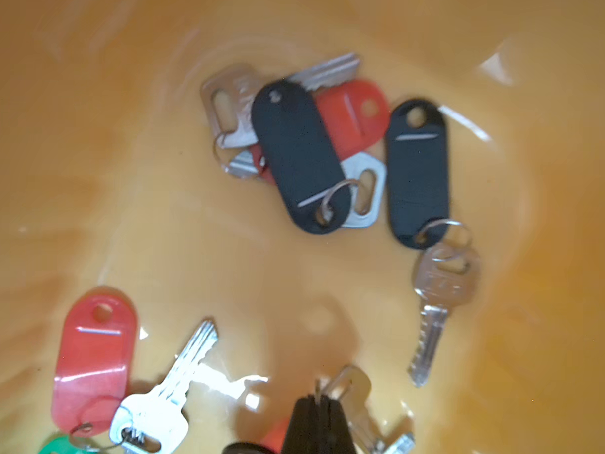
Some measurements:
Based on the photo, the length of the red tag at (98, 339) is estimated at 0.05 m.
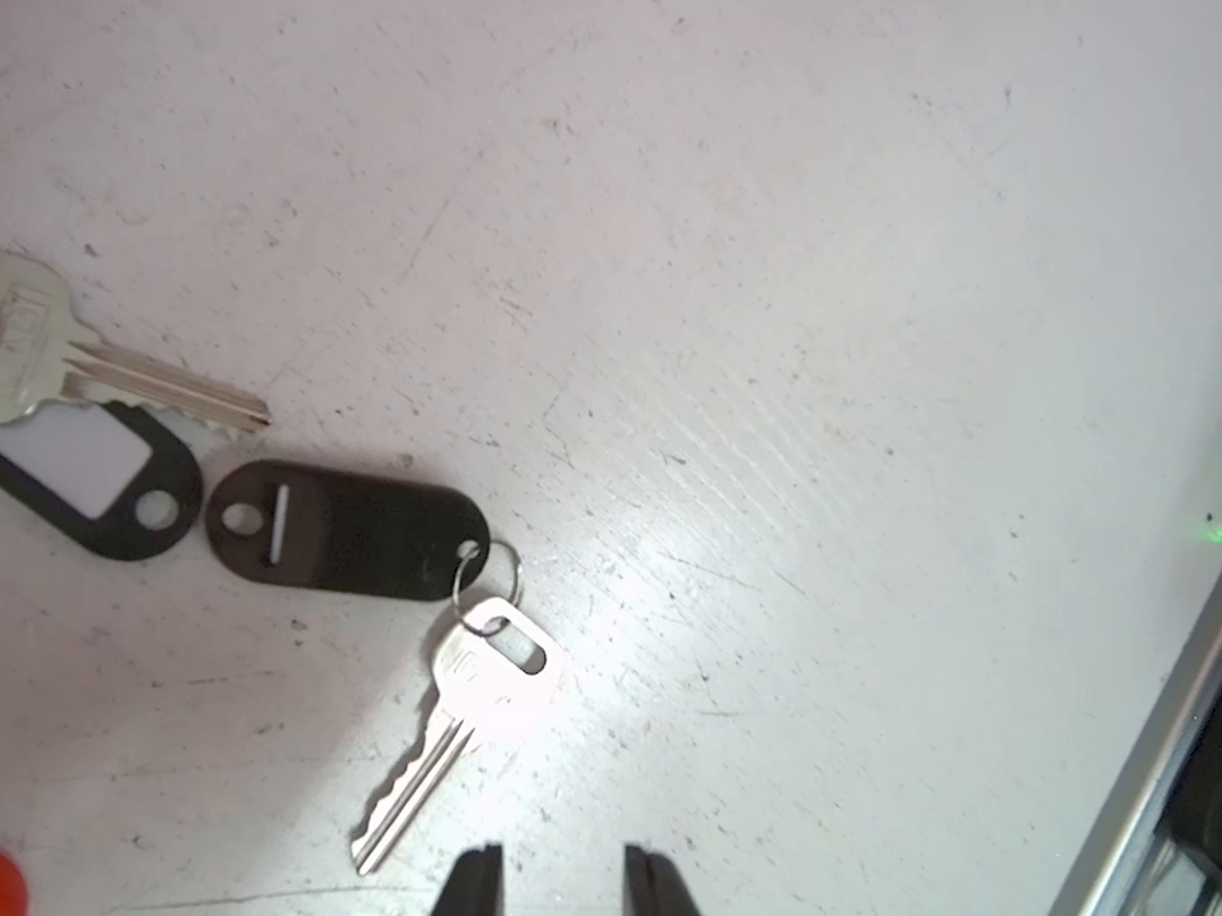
Based on the photo, the length of the black tag at (300, 527) is estimated at 0.05 m.
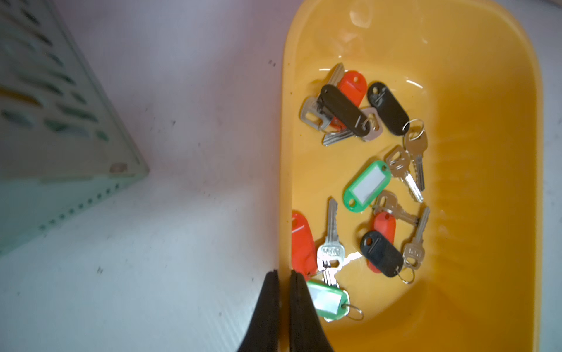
Based on the photo, the length of the green tag at (361, 193) is estimated at 0.05 m.
